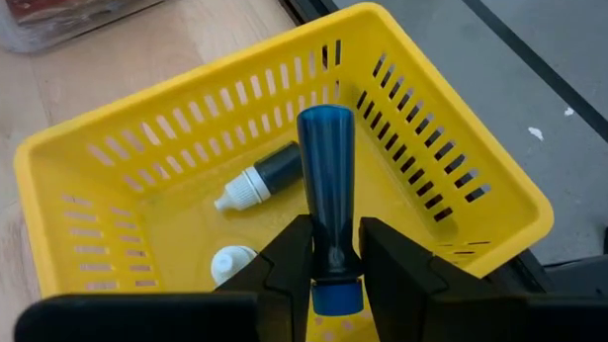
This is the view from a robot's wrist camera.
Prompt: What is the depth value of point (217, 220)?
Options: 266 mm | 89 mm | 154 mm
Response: 154 mm

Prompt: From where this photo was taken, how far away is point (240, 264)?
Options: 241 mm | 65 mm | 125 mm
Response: 125 mm

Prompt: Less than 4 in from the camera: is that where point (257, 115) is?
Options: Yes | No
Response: No

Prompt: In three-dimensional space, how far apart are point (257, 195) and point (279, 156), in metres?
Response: 0.020 m

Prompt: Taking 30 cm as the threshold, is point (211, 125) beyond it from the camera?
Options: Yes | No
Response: No

